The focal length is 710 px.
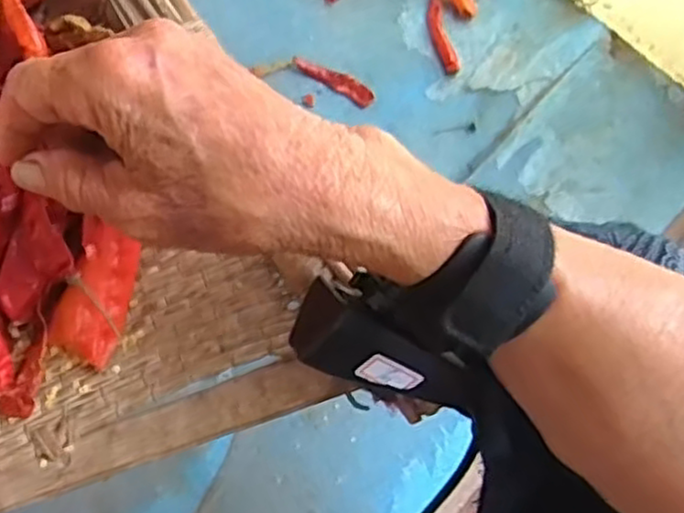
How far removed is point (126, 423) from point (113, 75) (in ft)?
0.568

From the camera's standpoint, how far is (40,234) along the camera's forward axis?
11.92 inches

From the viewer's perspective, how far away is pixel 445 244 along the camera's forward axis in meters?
0.228

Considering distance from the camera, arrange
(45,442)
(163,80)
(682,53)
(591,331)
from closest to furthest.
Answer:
(163,80) → (591,331) → (45,442) → (682,53)

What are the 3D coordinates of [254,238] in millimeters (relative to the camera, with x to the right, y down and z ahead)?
(-28, -6, 221)

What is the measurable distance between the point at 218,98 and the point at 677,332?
166mm

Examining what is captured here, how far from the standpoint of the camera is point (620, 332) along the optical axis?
0.803 ft

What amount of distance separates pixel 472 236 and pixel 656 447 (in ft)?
0.313

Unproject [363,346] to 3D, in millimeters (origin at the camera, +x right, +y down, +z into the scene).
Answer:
(6, 33, 262)

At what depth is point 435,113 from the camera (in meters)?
0.880

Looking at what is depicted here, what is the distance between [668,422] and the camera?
0.251m

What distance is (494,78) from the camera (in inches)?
35.33

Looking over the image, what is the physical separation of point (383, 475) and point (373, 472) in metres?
0.012

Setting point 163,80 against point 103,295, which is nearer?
point 163,80

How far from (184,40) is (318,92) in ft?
2.095

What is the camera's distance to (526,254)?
0.752 feet

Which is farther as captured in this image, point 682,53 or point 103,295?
point 682,53

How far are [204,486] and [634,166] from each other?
63.6cm

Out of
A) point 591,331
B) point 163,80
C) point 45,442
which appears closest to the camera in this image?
point 163,80

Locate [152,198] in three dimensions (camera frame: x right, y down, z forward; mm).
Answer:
(-61, -19, 219)

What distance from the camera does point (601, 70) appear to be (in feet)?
3.081

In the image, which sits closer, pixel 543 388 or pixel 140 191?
pixel 140 191

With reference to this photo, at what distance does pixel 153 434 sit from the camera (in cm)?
31.2
